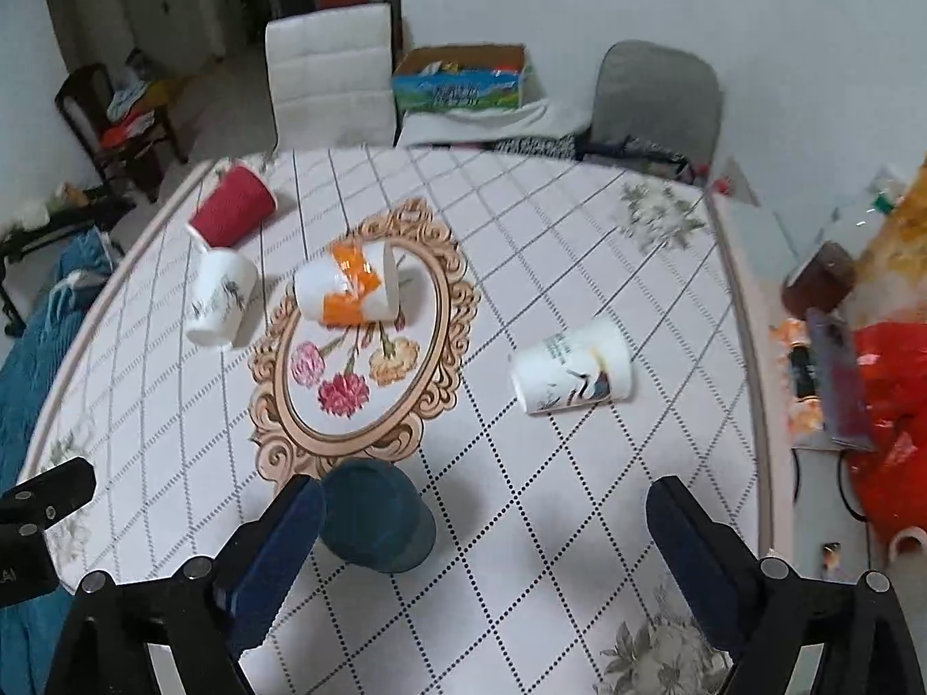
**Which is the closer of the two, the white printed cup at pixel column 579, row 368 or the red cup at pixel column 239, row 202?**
the white printed cup

